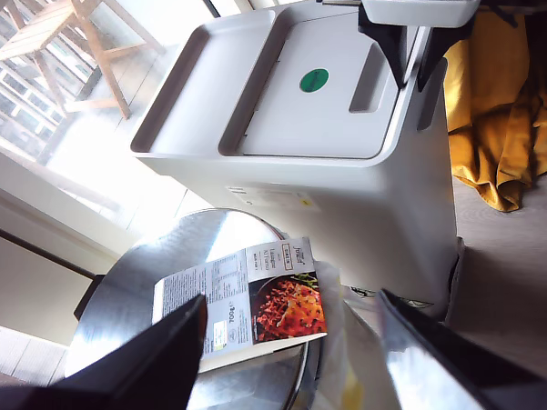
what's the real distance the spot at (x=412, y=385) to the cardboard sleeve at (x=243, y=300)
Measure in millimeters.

259

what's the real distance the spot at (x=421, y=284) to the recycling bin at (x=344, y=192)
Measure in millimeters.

365

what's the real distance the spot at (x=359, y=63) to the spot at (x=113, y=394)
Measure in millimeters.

458

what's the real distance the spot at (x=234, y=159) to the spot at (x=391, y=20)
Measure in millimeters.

234

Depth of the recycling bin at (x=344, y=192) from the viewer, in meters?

0.451

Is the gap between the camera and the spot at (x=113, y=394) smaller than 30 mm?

no

